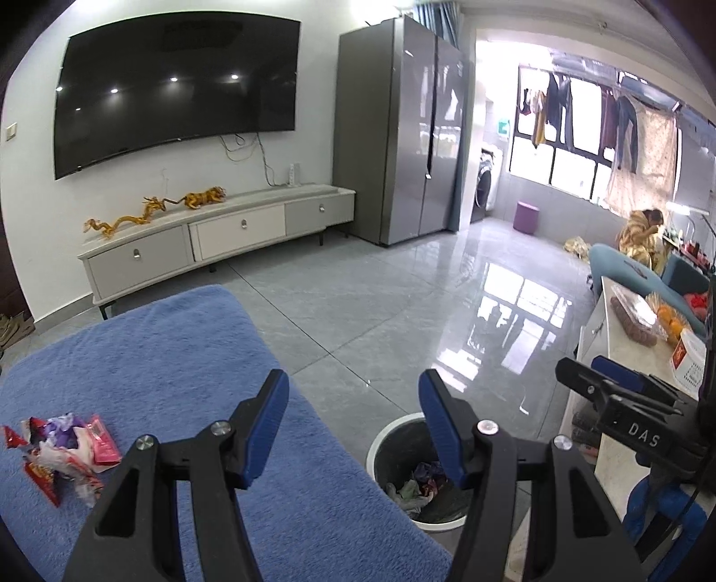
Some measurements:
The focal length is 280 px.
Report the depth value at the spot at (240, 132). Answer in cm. 134
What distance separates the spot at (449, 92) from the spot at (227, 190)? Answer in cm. 186
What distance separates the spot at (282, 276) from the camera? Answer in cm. 153
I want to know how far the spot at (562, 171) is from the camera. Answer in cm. 249
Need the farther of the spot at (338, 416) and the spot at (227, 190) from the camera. spot at (227, 190)
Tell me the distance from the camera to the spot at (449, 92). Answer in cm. 162
